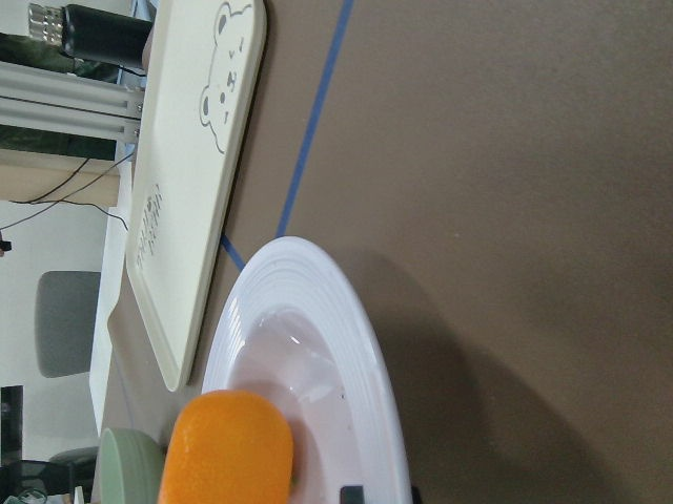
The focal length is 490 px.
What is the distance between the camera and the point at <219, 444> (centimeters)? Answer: About 19.6 cm
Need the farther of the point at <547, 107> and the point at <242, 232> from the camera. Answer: The point at <242, 232>
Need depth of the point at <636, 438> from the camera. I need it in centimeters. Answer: About 14.5 cm
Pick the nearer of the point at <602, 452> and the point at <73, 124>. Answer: The point at <602, 452>
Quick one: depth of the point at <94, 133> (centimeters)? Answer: About 59.2 cm
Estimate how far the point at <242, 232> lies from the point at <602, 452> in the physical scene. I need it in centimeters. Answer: About 28.8 cm
